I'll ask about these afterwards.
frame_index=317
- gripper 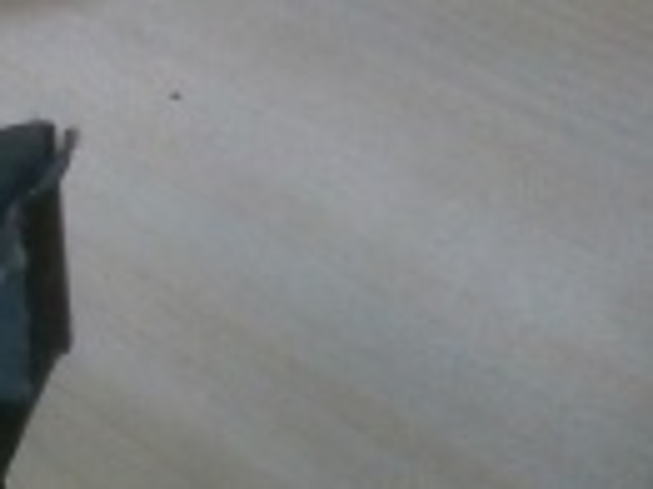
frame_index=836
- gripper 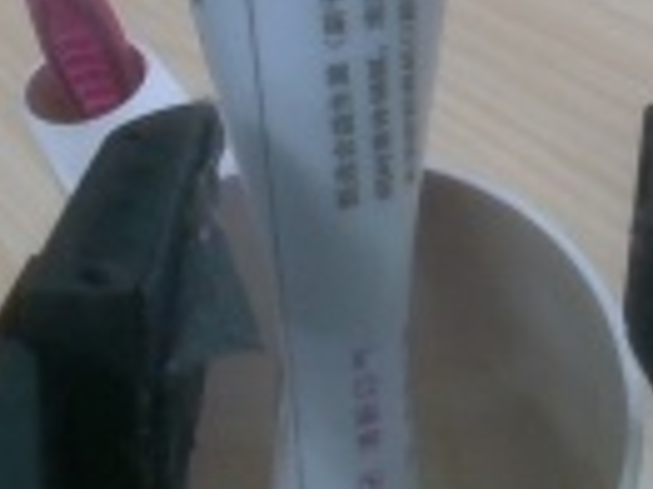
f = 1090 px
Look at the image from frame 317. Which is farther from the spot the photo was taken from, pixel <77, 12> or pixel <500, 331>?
Pixel <77, 12>.

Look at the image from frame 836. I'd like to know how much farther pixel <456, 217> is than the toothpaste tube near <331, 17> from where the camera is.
4.0 cm.

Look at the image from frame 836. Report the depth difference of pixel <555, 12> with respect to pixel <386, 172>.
19.2 cm.

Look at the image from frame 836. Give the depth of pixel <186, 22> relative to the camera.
33.1 cm.

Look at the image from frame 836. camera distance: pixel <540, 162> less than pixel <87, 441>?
No.

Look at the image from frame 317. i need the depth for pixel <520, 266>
13.2 cm.

